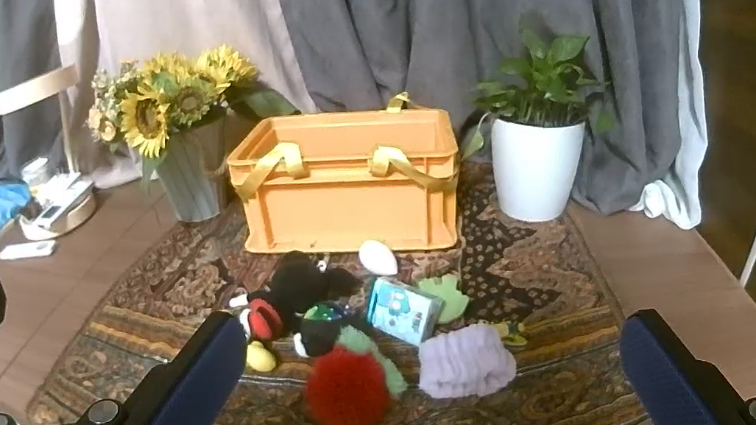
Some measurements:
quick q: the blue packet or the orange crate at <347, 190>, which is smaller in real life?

The blue packet.

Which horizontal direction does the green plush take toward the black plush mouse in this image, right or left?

Left.

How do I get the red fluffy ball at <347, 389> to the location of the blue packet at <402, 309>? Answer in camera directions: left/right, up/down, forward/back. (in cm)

Right 4.0 cm, then up 4.2 cm, then forward 10.0 cm.

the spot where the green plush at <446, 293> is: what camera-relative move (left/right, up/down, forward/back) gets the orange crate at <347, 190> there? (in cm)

Right 12.2 cm, then down 10.8 cm, then back 8.4 cm.

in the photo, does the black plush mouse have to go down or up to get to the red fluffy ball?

Down.

